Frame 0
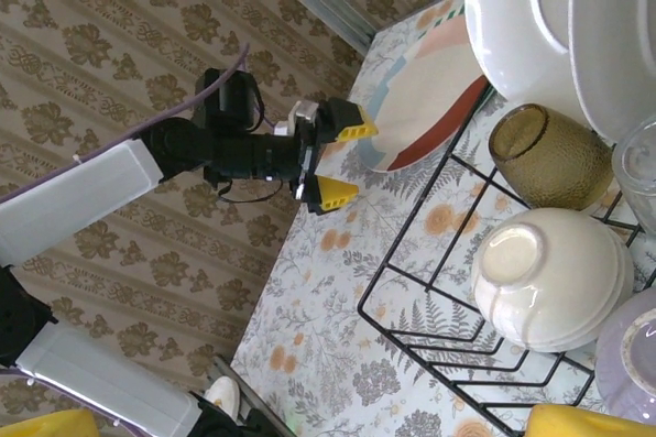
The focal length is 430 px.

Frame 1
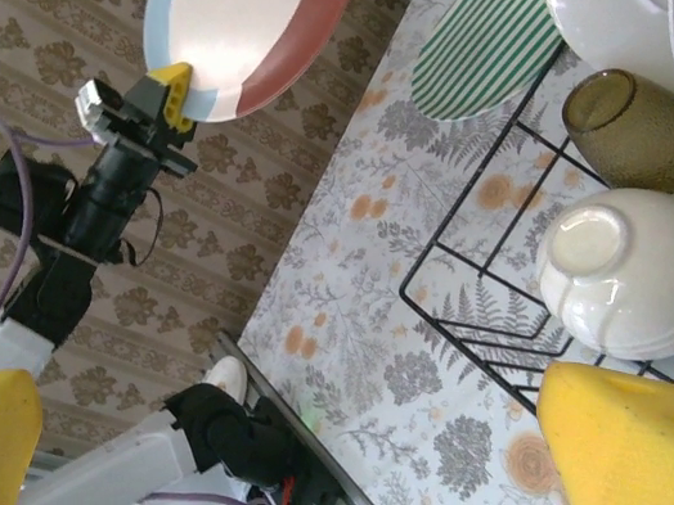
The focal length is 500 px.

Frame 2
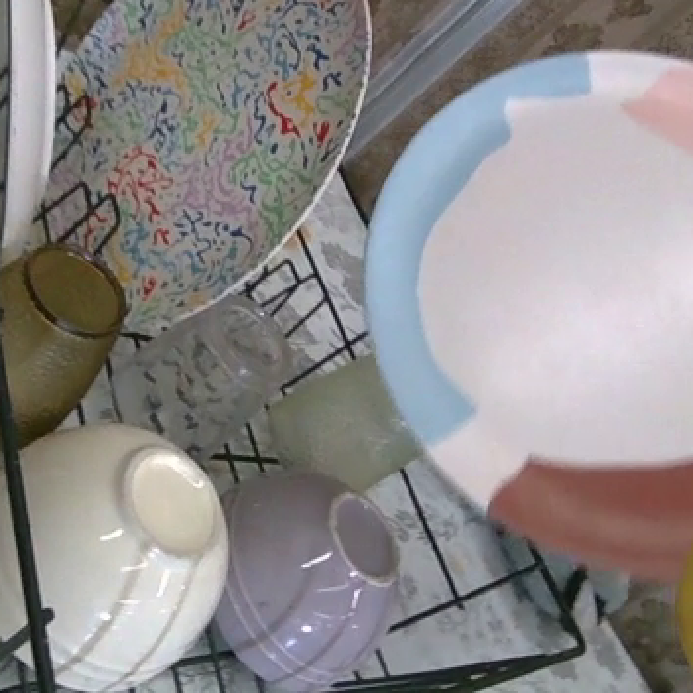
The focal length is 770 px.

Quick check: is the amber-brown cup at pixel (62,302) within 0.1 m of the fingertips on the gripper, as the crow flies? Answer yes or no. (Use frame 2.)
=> no
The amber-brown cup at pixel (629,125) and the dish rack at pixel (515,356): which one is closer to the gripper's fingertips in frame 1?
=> amber-brown cup
